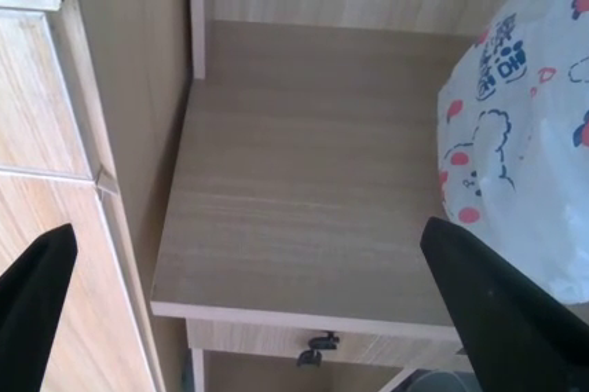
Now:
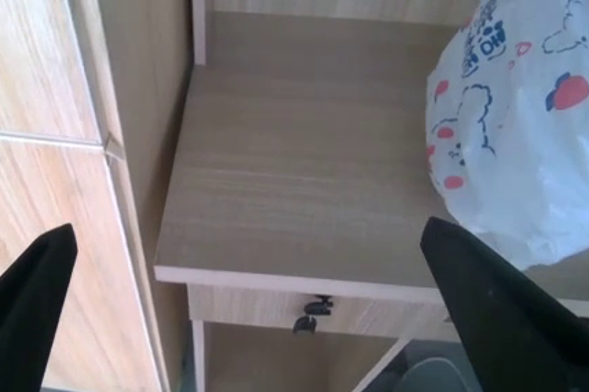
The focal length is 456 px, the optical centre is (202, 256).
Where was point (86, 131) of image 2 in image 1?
[75, 165]
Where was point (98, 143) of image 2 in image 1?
[88, 178]
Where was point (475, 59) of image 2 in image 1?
[492, 82]
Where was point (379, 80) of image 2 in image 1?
[387, 95]
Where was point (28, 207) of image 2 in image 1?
[17, 237]
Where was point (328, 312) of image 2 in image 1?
[333, 347]
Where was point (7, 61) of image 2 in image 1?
out of view
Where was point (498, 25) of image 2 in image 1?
[518, 46]
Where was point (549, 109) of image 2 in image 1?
[577, 145]
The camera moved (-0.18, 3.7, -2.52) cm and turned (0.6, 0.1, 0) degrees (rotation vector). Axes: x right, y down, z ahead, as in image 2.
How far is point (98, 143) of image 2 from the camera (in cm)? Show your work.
Same point in image 1: (88, 178)
Lens distortion: small
Without the rotation = (88, 178) rotated by (-0.6, -0.1, 0) degrees = (87, 183)
Parallax in y = 183 − 143 = 40 px
Pixels from centre = 183 − 256 = -73 px
Depth = (focal length × move down − pixels from centre × move ahead) / parallax = (456 × 3.7 − (-73) × (-2.52)) / 40 = (1687.2 − 183.96) / 40 = 1503.24 / 40 = 37.6 cm
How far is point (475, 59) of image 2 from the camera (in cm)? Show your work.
Same point in image 1: (492, 82)
Lens distortion: small
Without the rotation = (492, 82) rotated by (-0.6, -0.1, 0) degrees = (490, 88)
Parallax in y = 88 − 59 = 29 px
Pixels from centre = 88 − 256 = -168 px
Depth = (focal length × move down − pixels from centre × move ahead) / parallax = (456 × 3.7 − (-168) × (-2.52)) / 29 = (1687.2 − 423.36) / 29 = 1263.84 / 29 = 43.6 cm
